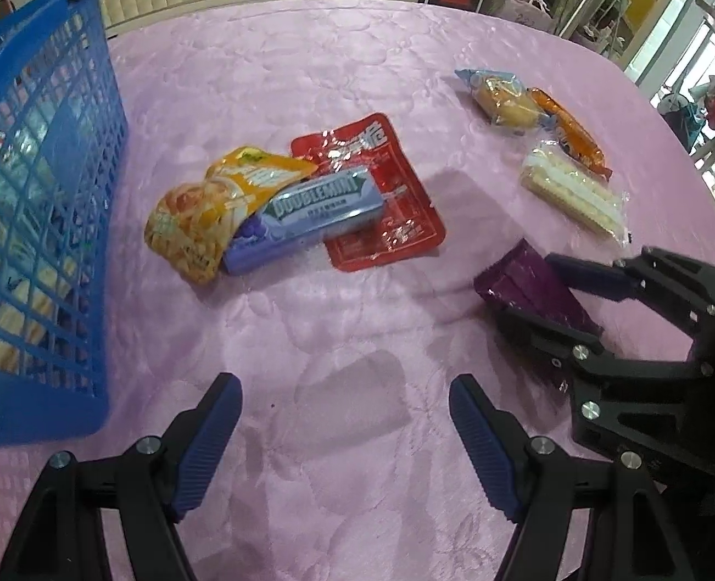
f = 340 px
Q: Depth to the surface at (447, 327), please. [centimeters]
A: I'd say 15.2 centimeters.
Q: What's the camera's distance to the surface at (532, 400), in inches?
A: About 5.6 inches.
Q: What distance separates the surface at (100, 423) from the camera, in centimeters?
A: The camera is 11.0 centimeters from the surface at (100, 423).
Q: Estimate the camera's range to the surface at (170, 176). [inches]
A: I'd estimate 6.6 inches.
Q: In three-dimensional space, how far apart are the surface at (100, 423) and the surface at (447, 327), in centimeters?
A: Somewhere around 16.8 centimeters.
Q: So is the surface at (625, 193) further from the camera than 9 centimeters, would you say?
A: yes
